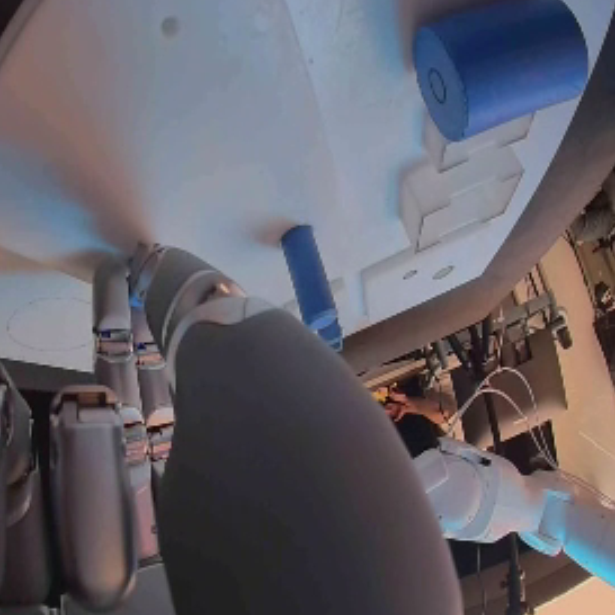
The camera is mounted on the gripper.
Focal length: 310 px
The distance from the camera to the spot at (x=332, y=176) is 0.14 m.
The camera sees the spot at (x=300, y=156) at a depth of 0.13 m.
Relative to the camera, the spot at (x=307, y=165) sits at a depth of 0.13 m.
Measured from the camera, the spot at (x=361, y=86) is 0.11 m away.
